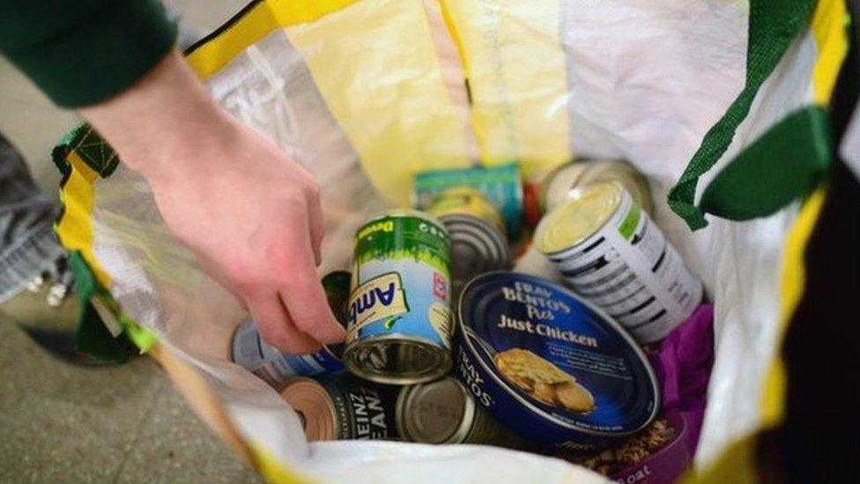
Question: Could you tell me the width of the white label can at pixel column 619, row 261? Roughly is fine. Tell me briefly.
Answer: Around 68 mm, I'd say.

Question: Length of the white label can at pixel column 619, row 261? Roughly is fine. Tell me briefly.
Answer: Maybe 114 mm.

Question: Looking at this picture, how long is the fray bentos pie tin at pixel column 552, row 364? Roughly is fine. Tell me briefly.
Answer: 143 mm.

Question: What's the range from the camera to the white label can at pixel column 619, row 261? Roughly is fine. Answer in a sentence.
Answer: It's about 791 mm away.

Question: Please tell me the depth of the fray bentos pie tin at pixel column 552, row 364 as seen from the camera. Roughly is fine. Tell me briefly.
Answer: Depth: 775 mm.

